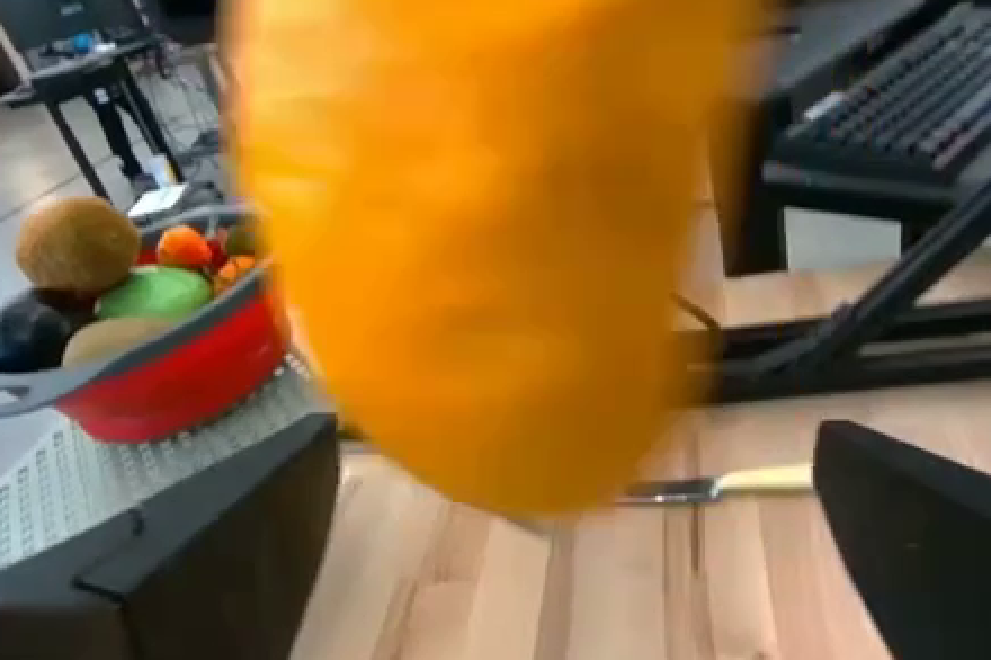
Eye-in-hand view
By how much, and which way, is the fruit at [496, 201] off to the side of the gripper? Reply in plain English. The lateral shift required before the jaws line up with the fruit at [496, 201] is 1.1 centimetres left.
Vertically, in the tool's frame, how far is it from the tool tip's line to the fruit at [496, 201]? Reply in plain English. Seen from the wrist camera, the fruit at [496, 201] sits off the gripper axis vertically, at 4.4 centimetres up.
